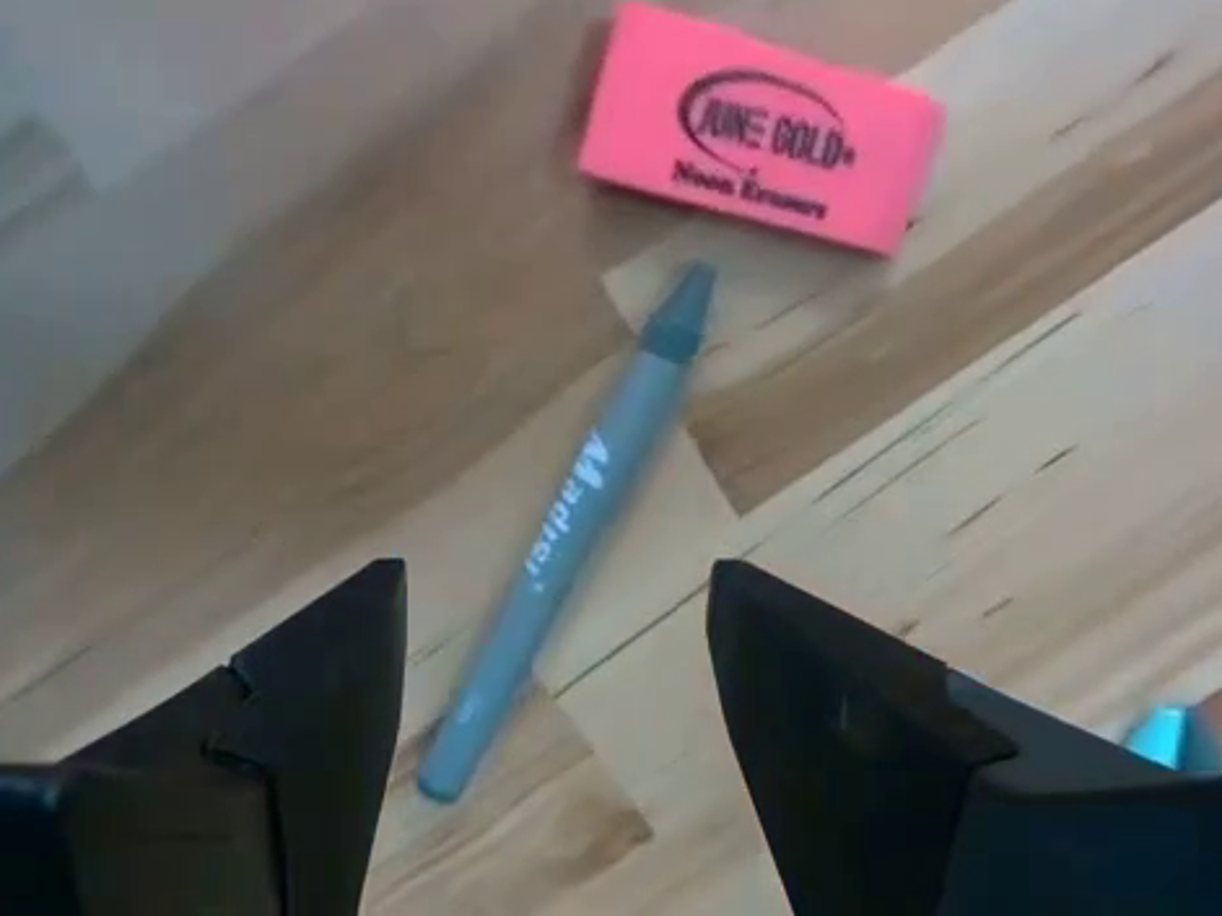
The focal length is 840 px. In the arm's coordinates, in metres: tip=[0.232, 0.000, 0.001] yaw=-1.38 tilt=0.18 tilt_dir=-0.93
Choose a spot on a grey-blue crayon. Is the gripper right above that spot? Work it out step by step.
Grey-blue crayon: pixel (566, 566)
Going straight down, the gripper lands at: (549, 560)
Gap right in the image ~ 0.003 m
Gap up in the image ~ -0.002 m
Image right, in the arm's axes = (cos(yaw), sin(yaw)) = (cos(-1.38), sin(-1.38)) = (0.190, -0.982)
Image up, in the arm's axes = (-sin(yaw), cos(yaw)) = (0.982, 0.190)
Move = gap right * image right + gap up * image up = 0.003 * (0.190, -0.982) + (-0.002) * (0.982, 0.190) = (-0.001, -0.003) m
Goal = tip + move = (0.232, 0.000) + (-0.001, -0.003) = (0.231, -0.003) m
Distance to move = sqrt((-0.001)**2 + (-0.003)**2) = 0.003 m
Lined up (within 0.02 m)? 0.003 < 0.02, so yes
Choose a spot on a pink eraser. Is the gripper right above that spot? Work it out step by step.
Pink eraser: pixel (758, 162)
Going straight down, the gripper lands at: (549, 560)
Gap right in the image ~ 0.026 m
Gap up in the image ~ 0.055 m
Image right, in the arm's axes = (cos(yaw), sin(yaw)) = (cos(-1.38), sin(-1.38)) = (0.190, -0.982)
Image up, in the arm's axes = (-sin(yaw), cos(yaw)) = (0.982, 0.190)
Move = gap right * image right + gap up * image up = 0.026 * (0.190, -0.982) + 0.055 * (0.982, 0.190) = (0.059, -0.015) m
Goal = tip + move = (0.232, 0.000) + (0.059, -0.015) = (0.291, -0.015) m
Distance to move = sqrt(0.059**2 + (-0.015)**2) = 0.061 m
Lined up (within 0.02 m)? 0.061 >= 0.02, so no
